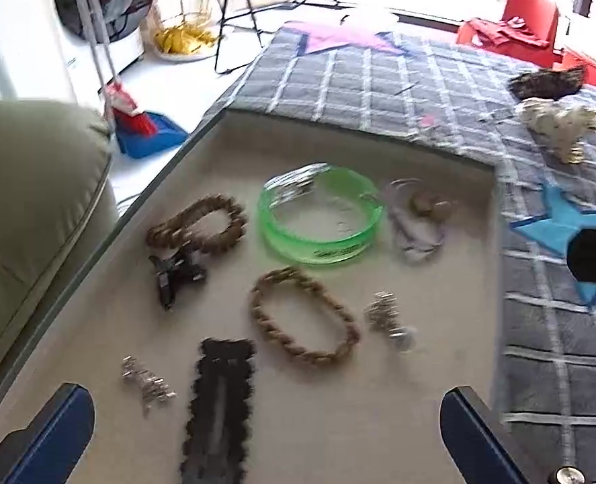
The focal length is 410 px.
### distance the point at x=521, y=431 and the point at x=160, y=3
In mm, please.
Between the point at x=521, y=431 and the point at x=160, y=3, the distance is 2125mm.

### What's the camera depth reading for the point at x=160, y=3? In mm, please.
The point at x=160, y=3 is at a depth of 1701mm.

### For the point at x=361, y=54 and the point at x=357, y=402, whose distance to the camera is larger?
Between the point at x=361, y=54 and the point at x=357, y=402, the greater distance from the camera belongs to the point at x=361, y=54.

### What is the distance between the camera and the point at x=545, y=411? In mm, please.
The point at x=545, y=411 appears at a camera distance of 182mm.

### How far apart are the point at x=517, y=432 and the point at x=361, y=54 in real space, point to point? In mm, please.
The vector from the point at x=517, y=432 to the point at x=361, y=54 has a length of 455mm.

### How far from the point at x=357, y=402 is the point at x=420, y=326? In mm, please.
The distance separating the point at x=420, y=326 and the point at x=357, y=402 is roughly 57mm.

